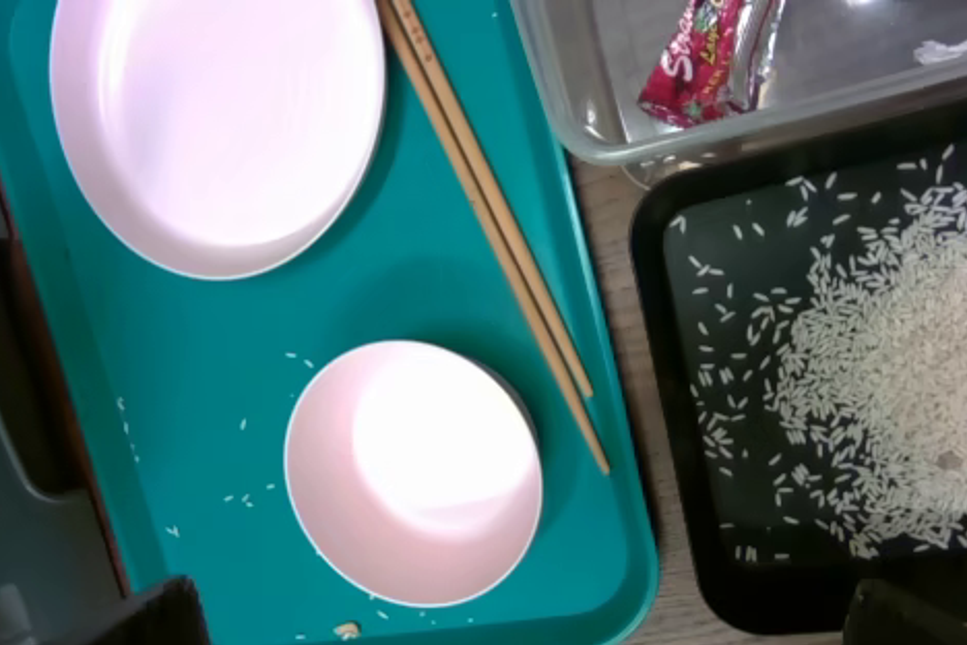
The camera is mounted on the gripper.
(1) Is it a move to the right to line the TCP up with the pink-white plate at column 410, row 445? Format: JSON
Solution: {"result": false}
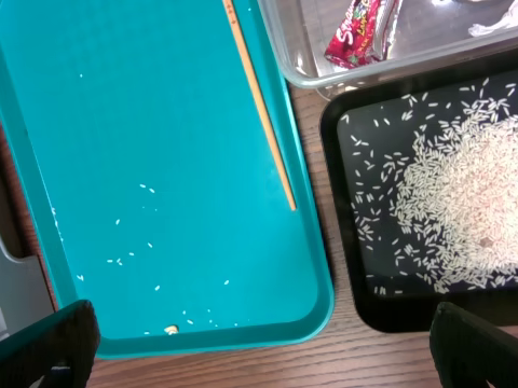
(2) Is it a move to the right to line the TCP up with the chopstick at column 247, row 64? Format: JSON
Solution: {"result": false}
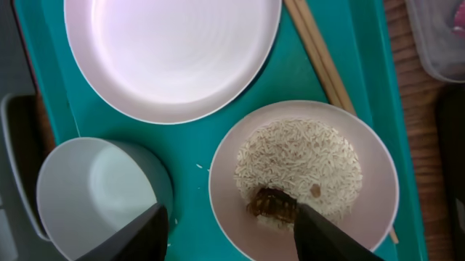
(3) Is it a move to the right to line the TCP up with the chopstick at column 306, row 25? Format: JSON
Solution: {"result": true}
